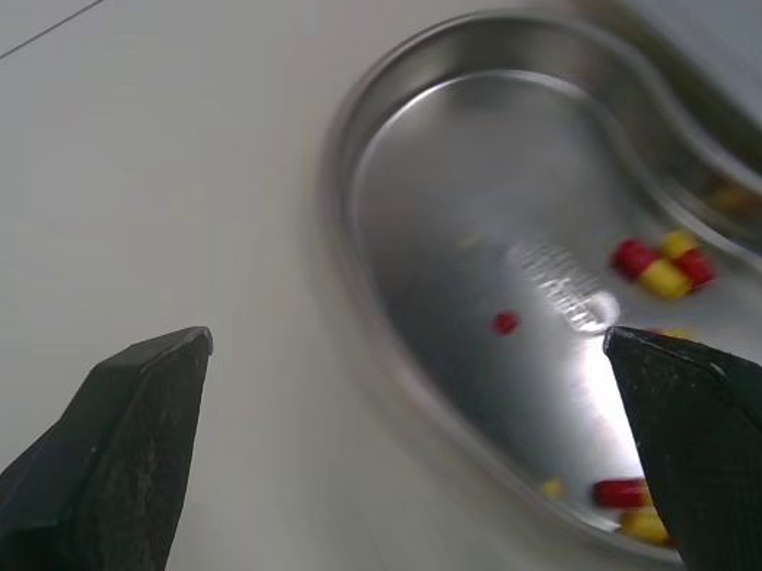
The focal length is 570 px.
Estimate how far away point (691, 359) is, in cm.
7.7
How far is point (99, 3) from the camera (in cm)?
25.4
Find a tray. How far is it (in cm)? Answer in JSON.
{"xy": [512, 144], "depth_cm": 19.7}
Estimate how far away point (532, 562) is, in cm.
14.3
